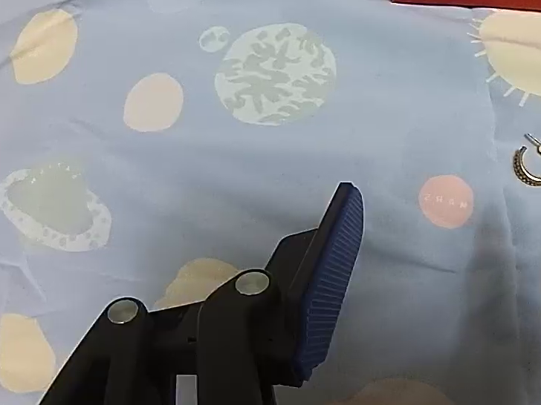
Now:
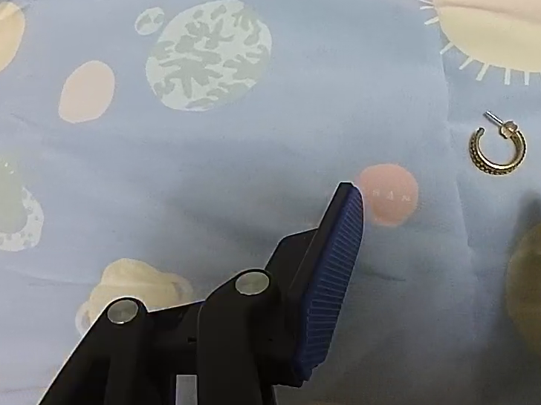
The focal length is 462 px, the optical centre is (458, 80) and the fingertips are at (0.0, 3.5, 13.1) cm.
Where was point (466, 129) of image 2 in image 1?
[510, 147]
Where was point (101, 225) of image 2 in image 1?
[177, 227]
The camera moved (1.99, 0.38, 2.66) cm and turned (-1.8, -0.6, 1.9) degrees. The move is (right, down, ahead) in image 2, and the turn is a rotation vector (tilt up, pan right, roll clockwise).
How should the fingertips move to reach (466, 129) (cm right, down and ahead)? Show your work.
Same point in image 1: (510, 147)
Lens distortion: small
Without the rotation = (510, 147) rotated by (1.8, 0.6, -1.9) degrees = (517, 130)
Disparity in x = 517 - 466 = 51 px
Pixels from centre = 517 - 458 = 59 px
Depth = (focal length * move right - pixels from centre * move ahead) / disparity = (462 * 1.99 - 59 * 2.66) / 51 = (919.38 - 156.94) / 51 = 762.44 / 51 = 14.9 cm
Right of the camera = (x - centre x) * depth / focal length = (466 - 458) * 14.9 / 462 = 0.3 cm
Down from the camera = (y - centre y) * depth / focal length = (129 - 80) * 14.9 / 462 = 1.6 cm
Offset = (right, down, depth) - fingertips = (0.3, 1.6, 14.9) - (0.0, 3.5, 13.1) = (0.3, -1.9, 1.8) cm
Is that point where the fingertips would close? no
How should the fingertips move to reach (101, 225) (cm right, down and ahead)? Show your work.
Same point in image 1: (177, 227)
Lens distortion: too large to triangulate
Estimated depth ≈ 11.3 cm
Right of the camera ≈ -11.8 cm
Down from the camera ≈ 4.8 cm
Offset = (right, down, depth) - fingertips = (-11.8, 4.8, 11.3) - (0.0, 3.5, 13.1) = (-11.8, 1.3, -1.8) cm
Is that point where the fingertips would close? no
